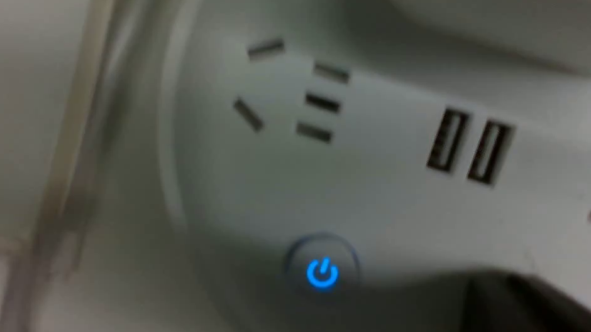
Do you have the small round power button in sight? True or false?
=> True.
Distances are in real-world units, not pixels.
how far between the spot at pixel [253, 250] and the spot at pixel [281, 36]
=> Approximately 4.6 cm.
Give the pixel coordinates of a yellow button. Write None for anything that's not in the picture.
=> None
